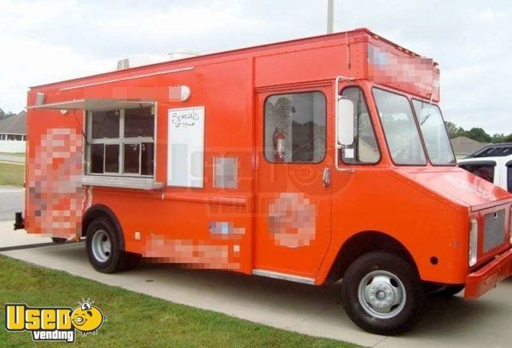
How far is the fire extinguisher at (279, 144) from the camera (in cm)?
567.6
